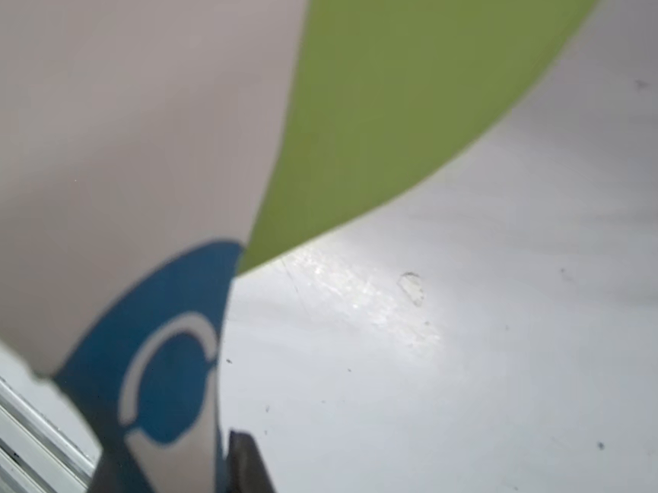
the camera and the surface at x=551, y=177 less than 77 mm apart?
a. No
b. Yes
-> a
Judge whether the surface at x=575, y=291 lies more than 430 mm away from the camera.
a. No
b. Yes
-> a
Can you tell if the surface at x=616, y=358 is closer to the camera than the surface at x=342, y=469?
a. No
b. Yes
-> b
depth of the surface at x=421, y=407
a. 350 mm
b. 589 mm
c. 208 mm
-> c
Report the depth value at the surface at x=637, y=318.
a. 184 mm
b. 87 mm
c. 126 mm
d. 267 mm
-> a
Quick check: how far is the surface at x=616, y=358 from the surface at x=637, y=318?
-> 13 mm
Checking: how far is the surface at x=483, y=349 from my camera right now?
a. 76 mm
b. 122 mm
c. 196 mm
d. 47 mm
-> c
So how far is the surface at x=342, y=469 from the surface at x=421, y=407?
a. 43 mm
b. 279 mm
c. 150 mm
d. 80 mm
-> a
